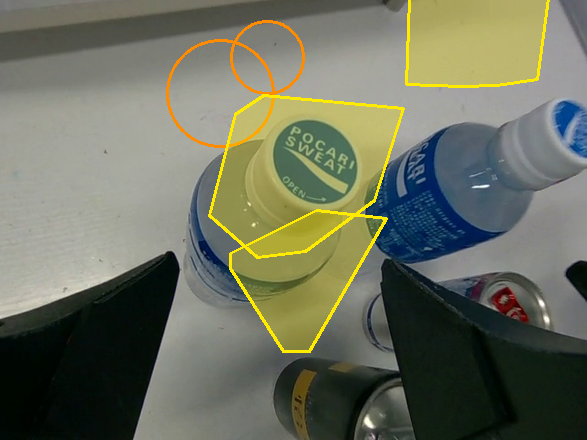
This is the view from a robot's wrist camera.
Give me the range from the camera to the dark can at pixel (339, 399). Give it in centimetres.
16.8

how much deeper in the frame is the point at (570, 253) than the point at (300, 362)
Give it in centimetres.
14.2

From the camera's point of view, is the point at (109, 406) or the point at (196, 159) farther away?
point at (196, 159)

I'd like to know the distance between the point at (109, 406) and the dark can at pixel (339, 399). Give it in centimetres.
10.7

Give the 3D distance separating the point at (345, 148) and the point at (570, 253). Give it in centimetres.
43.5

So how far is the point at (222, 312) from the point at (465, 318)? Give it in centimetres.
22.1

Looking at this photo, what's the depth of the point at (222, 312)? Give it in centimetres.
27.8

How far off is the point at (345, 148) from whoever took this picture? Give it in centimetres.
10.1

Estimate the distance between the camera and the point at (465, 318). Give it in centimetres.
8.5

